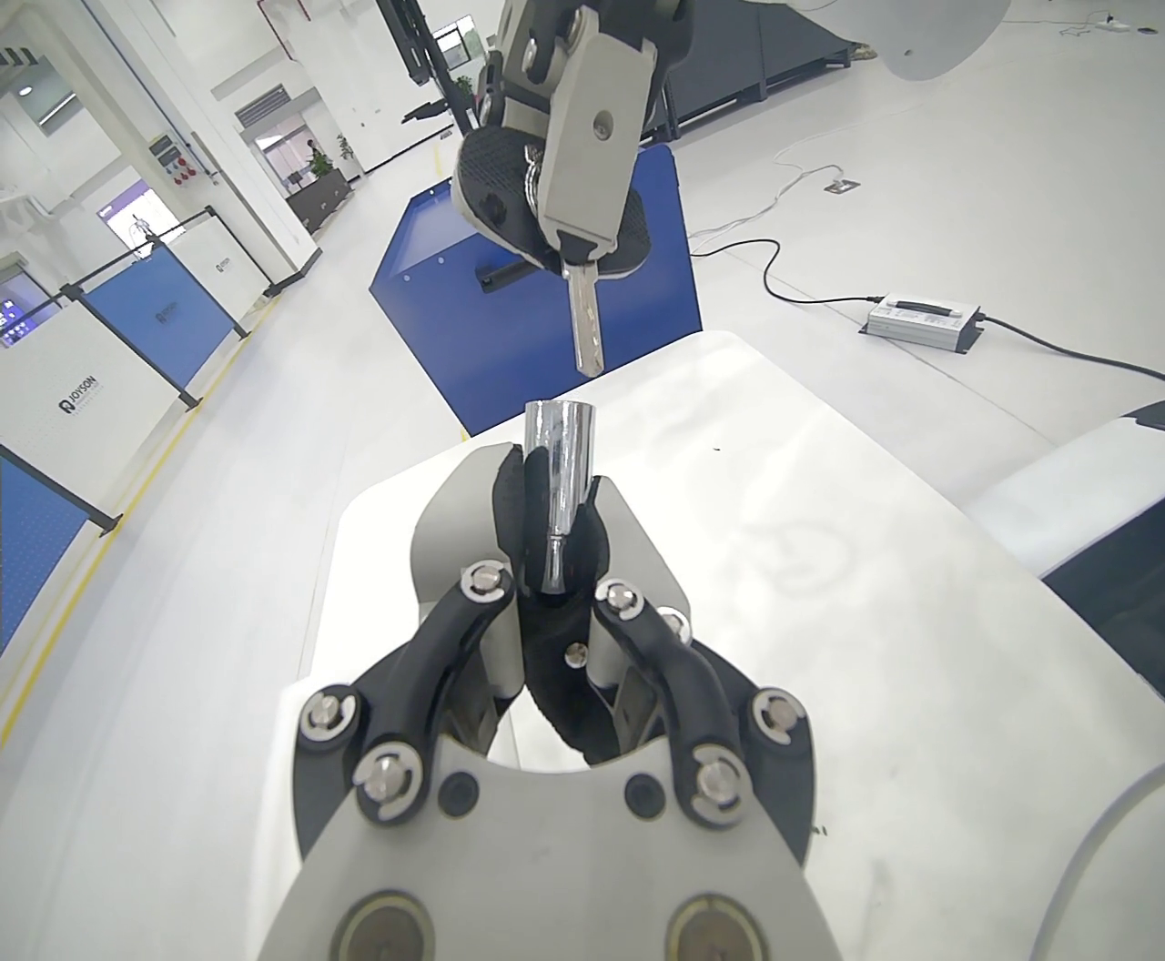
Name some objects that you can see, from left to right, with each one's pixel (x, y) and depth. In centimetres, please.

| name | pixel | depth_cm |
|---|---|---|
| blue partition panel | [155, 303] | 352.9 |
| white partition panel | [207, 248] | 434.7 |
| blue partition panel | [490, 355] | 62.6 |
| silver power adapter | [940, 324] | 114.9 |

